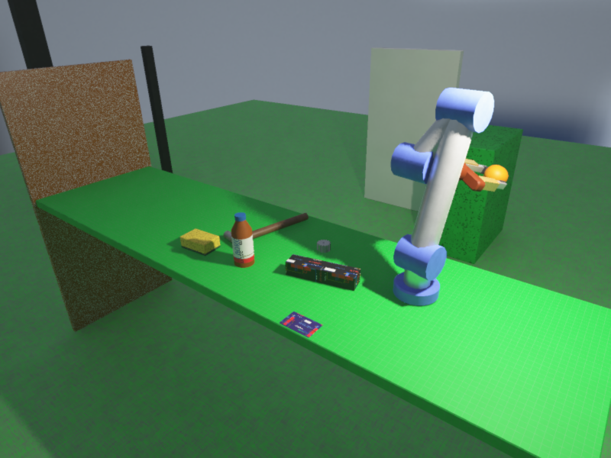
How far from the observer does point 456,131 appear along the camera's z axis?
3.087ft

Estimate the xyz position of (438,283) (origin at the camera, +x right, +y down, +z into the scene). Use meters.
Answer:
(0.325, 0.134, 1.062)

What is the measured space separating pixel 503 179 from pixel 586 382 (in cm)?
53.9

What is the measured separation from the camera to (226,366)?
1759 millimetres

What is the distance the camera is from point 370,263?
121.8 centimetres

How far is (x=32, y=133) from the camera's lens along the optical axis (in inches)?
63.54

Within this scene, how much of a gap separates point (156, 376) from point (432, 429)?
1053 millimetres

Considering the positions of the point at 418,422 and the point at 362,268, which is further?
the point at 418,422

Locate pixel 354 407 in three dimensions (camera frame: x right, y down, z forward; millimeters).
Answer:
(178, 644, 1565)

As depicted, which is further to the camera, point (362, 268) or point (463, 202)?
point (463, 202)

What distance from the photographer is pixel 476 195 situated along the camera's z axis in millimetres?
2269

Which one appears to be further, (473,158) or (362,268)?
(473,158)

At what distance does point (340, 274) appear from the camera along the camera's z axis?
109.6 centimetres

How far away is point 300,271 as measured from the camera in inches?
45.12

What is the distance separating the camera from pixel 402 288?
1.045m

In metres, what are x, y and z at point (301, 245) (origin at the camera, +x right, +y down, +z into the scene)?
(-0.013, 0.050, 1.321)

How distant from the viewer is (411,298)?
1.032 metres

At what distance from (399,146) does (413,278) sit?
0.321 meters

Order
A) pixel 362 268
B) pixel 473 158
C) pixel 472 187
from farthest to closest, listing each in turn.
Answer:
pixel 473 158, pixel 362 268, pixel 472 187

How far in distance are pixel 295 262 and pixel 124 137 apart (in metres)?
1.186

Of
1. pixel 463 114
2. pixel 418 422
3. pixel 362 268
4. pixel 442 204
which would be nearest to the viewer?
pixel 463 114

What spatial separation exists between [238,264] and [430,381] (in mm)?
601

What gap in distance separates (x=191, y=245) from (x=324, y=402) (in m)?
0.774
